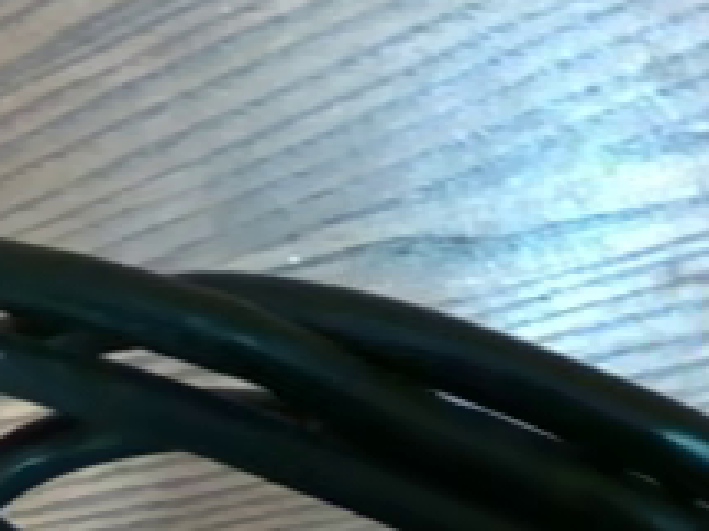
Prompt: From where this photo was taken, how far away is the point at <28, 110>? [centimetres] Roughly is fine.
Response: 25

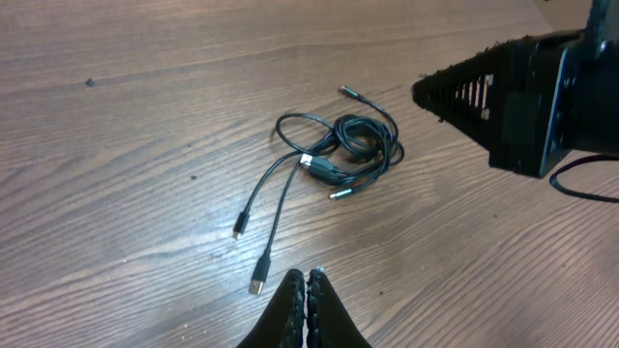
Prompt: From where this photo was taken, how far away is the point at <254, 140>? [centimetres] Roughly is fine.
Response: 40

